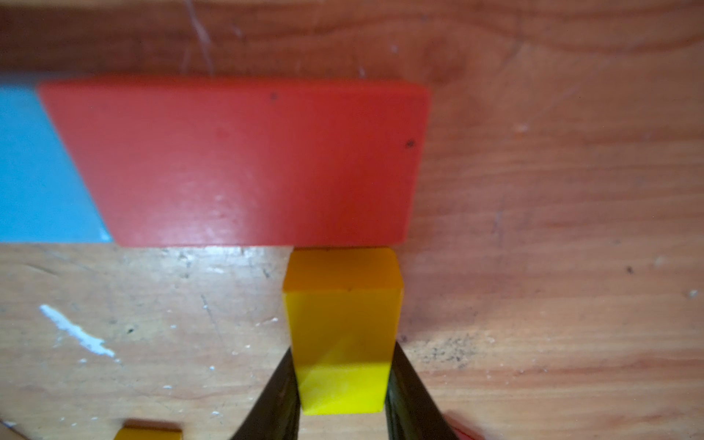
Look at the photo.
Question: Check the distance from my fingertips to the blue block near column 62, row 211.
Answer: 8.9 cm.

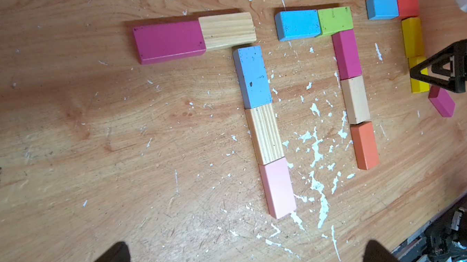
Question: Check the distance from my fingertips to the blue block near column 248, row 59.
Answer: 18.9 cm.

